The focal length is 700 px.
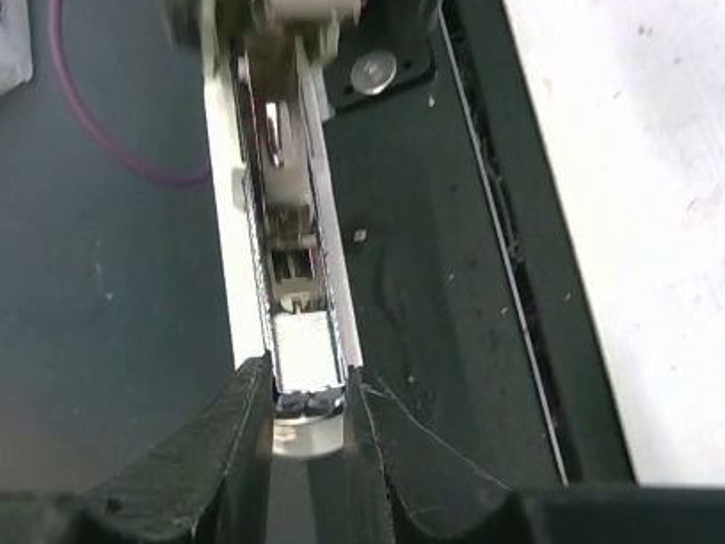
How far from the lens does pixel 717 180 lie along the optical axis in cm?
34.9

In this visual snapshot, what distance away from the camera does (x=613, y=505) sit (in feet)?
0.111

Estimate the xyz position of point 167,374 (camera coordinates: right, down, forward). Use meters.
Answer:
(-0.127, 0.067, 0.448)

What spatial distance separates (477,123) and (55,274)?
0.326 metres

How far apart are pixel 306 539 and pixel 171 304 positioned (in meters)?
0.179

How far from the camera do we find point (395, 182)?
16.50 inches

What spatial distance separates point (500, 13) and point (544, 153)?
0.326 feet

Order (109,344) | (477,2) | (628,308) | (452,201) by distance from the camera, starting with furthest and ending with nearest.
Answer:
(109,344) → (477,2) → (452,201) → (628,308)

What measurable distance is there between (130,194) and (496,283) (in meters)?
0.280

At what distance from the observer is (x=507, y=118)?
406 mm

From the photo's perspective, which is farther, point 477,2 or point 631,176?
point 477,2

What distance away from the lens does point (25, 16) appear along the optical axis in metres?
0.607

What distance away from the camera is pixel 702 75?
0.367 m

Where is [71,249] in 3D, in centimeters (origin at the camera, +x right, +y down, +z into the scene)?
(-21.9, -1.7, 51.4)

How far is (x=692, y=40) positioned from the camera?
1.227 feet

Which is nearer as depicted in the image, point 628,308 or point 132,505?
point 132,505

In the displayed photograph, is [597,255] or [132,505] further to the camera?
[597,255]

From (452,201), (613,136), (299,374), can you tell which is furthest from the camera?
(452,201)

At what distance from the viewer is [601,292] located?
35.5 cm

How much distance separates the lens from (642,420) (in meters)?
0.330

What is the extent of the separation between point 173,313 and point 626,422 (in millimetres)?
284

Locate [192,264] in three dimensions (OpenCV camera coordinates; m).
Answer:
(-0.114, -0.005, 0.465)

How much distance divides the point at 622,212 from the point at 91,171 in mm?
382
